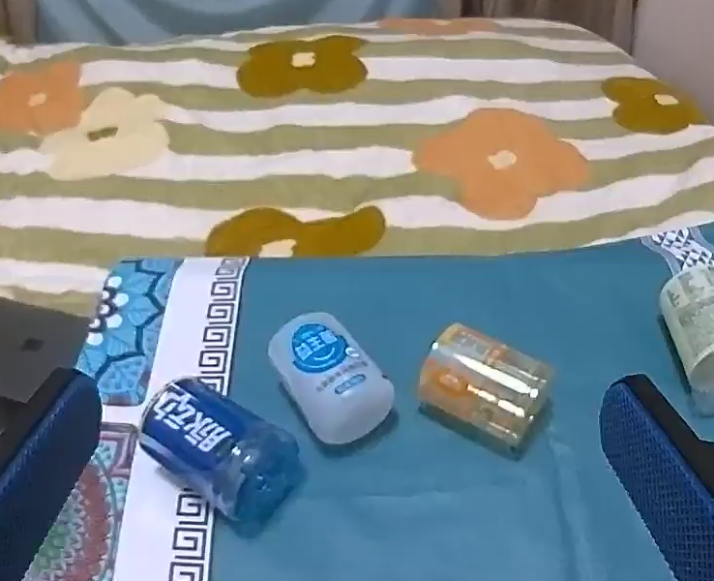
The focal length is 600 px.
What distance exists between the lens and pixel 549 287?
0.50 meters

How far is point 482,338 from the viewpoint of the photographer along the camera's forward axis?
0.39 meters

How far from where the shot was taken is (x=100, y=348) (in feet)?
1.49

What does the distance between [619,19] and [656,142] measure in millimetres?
664

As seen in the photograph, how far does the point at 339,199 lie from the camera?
87.7 centimetres

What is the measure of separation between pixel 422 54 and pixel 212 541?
1.05 metres

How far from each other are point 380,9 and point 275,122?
2.476 feet

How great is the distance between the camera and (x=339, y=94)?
1061mm

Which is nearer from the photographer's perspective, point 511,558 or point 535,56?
point 511,558

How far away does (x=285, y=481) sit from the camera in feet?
1.21

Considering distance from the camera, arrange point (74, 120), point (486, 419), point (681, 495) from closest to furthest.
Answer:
point (681, 495)
point (486, 419)
point (74, 120)

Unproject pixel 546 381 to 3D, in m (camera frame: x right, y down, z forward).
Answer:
(0.120, 0.060, 0.367)

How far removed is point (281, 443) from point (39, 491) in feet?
0.89

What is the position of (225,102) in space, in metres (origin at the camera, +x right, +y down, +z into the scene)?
(-0.245, -0.345, 1.048)

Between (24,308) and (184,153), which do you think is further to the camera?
(184,153)

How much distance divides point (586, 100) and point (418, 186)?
0.45 meters

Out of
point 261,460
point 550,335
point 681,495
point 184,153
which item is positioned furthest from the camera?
point 184,153

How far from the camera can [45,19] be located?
1400mm

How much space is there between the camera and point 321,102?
104.7 cm

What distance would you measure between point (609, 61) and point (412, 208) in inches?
28.37

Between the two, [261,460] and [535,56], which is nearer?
[261,460]

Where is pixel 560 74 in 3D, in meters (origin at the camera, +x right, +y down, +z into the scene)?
(0.429, -0.441, 1.134)

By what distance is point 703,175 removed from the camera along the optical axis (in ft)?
2.73
